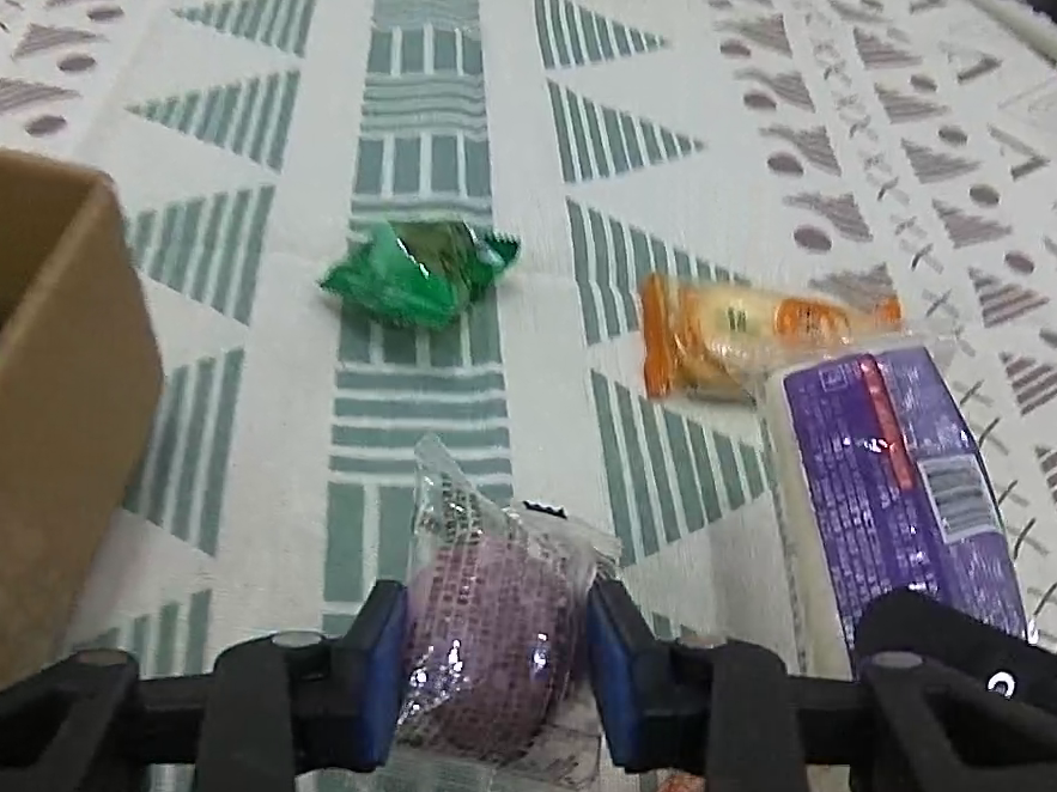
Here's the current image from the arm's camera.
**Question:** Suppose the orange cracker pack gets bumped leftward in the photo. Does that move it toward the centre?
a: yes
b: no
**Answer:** a

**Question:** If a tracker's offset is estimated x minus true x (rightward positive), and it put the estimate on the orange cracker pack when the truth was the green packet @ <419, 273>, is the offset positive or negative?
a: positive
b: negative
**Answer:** a

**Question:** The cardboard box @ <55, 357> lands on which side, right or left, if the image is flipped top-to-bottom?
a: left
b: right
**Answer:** a

